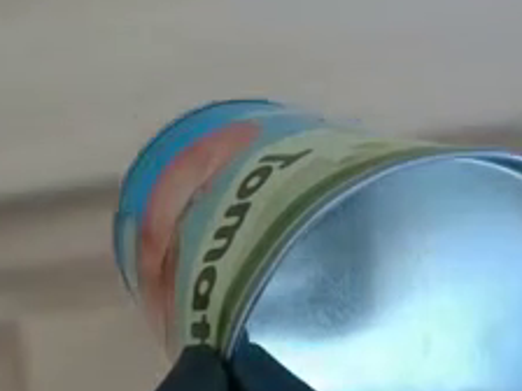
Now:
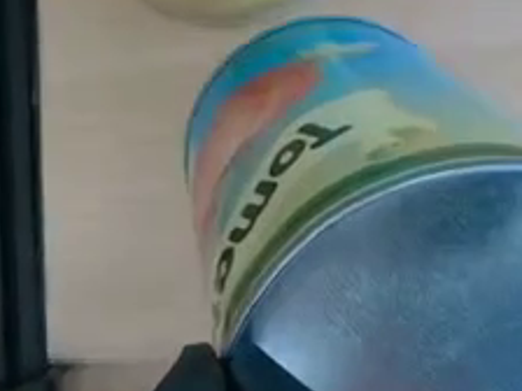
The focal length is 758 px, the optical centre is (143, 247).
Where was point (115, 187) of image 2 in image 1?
out of view
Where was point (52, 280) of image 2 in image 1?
out of view
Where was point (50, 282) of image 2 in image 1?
out of view
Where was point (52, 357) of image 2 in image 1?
out of view
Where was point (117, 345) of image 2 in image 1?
out of view
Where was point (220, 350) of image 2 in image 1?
on the gripper
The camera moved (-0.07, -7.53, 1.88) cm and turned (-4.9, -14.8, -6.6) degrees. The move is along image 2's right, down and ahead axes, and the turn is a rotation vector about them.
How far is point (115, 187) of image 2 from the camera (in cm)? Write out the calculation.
Match in image 1: out of view, so can't triangulate
Depth by eye ≈ 23.5 cm
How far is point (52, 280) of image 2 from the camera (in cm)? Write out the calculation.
Match in image 1: out of view, so can't triangulate
Depth by eye ≈ 24.0 cm
